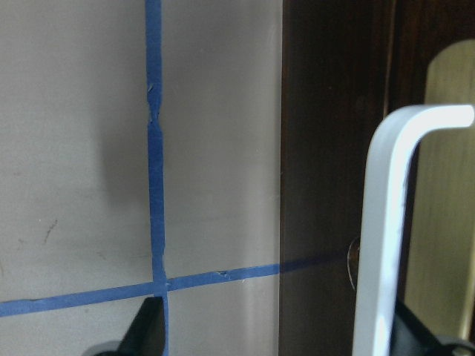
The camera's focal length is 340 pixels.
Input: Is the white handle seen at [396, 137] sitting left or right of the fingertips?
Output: Right
